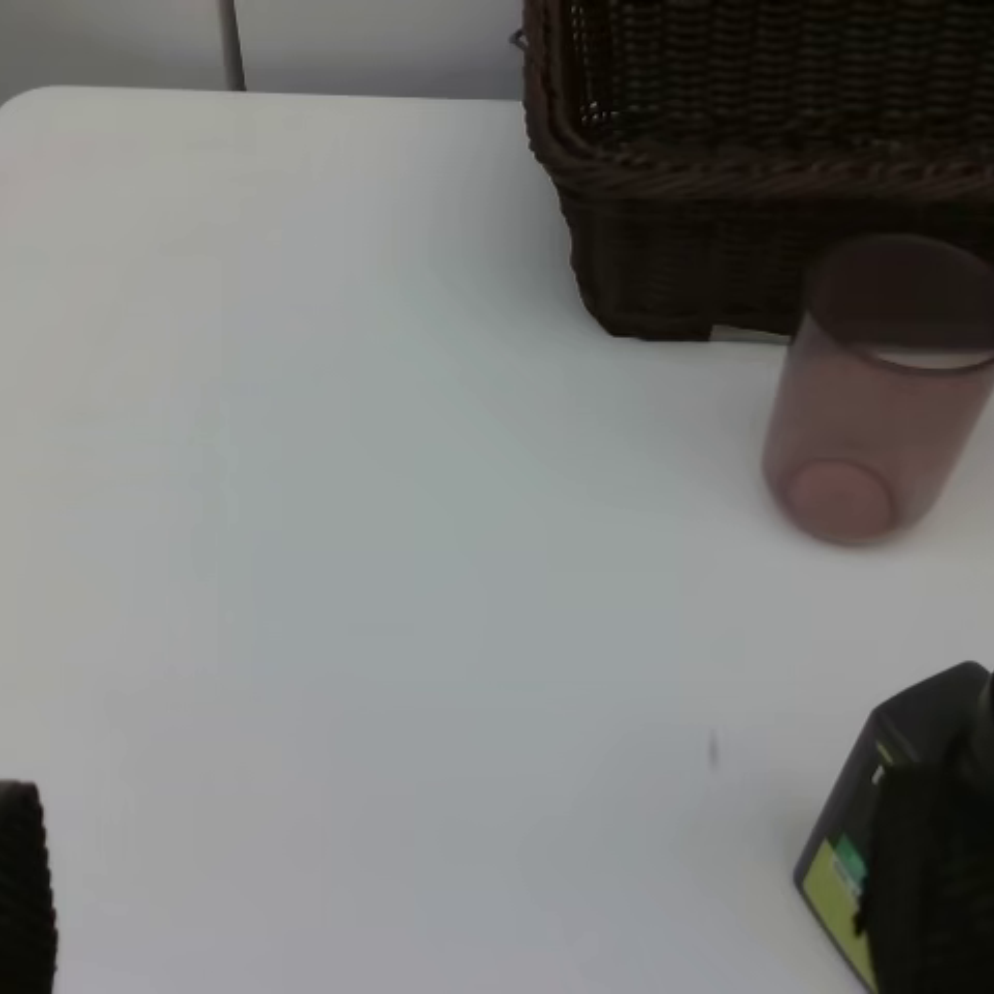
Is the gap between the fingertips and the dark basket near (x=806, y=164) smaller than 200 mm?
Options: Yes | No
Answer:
No
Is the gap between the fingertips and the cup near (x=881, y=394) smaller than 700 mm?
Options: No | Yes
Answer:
Yes
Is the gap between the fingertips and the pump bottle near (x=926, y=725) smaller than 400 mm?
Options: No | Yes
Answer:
Yes
